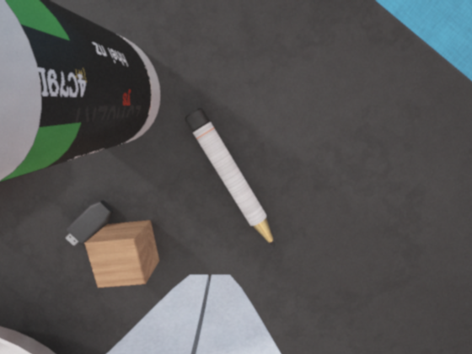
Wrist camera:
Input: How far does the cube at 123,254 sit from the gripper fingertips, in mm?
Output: 107 mm, roughly.
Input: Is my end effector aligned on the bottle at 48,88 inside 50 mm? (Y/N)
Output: N
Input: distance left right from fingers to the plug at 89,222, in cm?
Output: Close to 8.8 cm left.
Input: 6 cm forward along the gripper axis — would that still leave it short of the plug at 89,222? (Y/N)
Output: Y
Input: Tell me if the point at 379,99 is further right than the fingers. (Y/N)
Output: Y
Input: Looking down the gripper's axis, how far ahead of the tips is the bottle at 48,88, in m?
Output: About 0.013 m.
